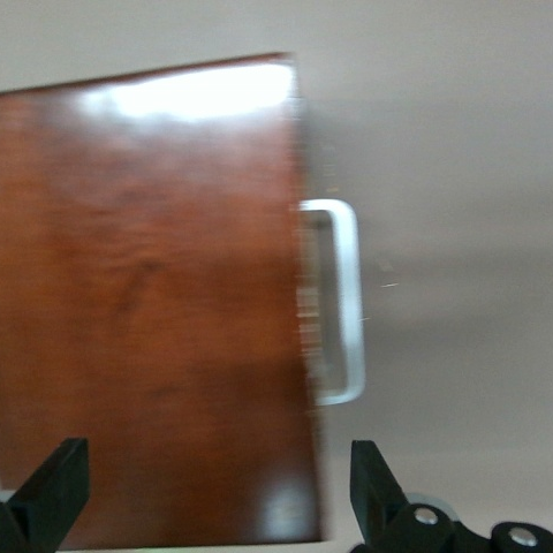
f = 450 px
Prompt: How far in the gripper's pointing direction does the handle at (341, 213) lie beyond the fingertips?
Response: 32.2 cm

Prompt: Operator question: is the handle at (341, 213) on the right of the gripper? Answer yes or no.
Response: yes

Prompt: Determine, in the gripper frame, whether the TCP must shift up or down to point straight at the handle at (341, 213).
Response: up

